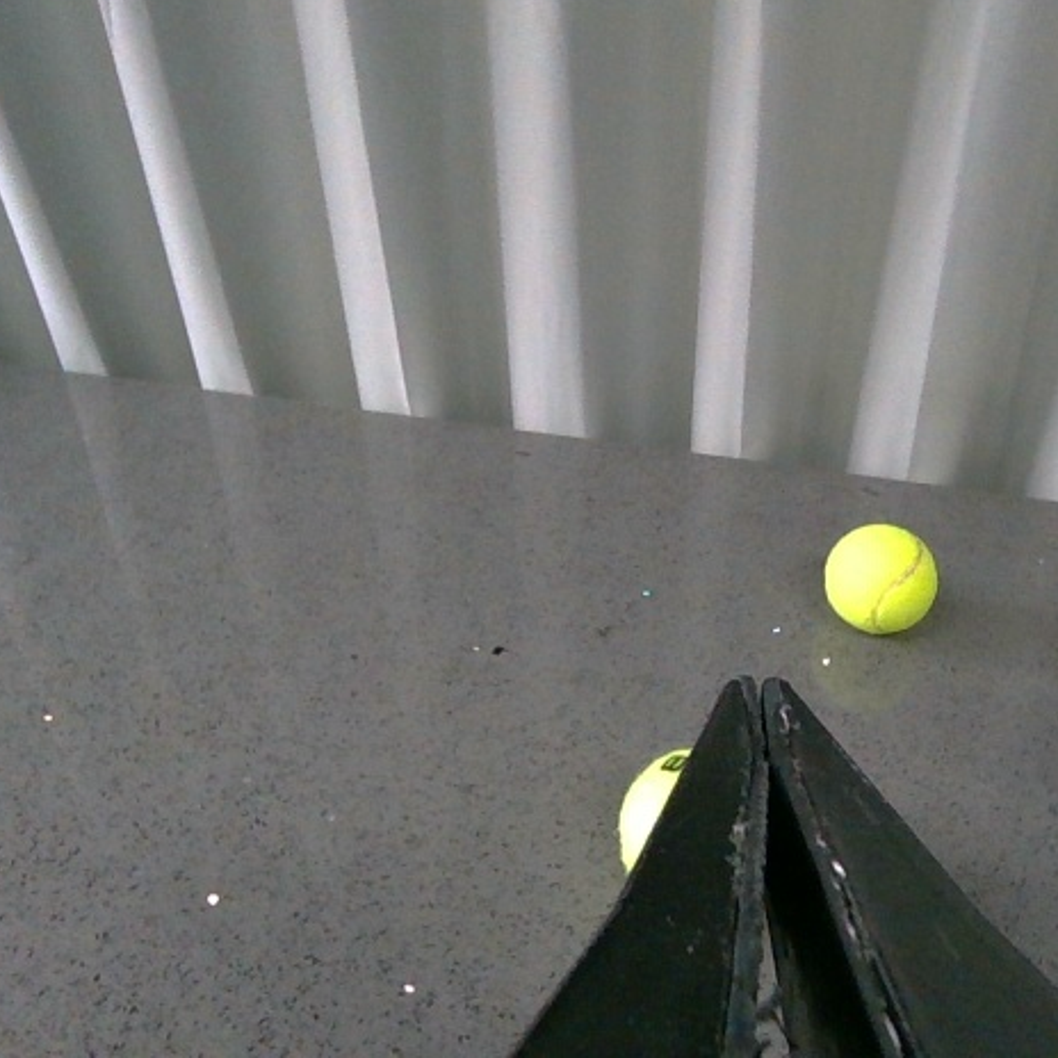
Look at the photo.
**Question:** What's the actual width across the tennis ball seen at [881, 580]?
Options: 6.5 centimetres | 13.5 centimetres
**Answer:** 6.5 centimetres

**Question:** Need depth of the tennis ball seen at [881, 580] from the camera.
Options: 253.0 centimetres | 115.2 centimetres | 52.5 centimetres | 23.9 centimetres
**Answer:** 52.5 centimetres

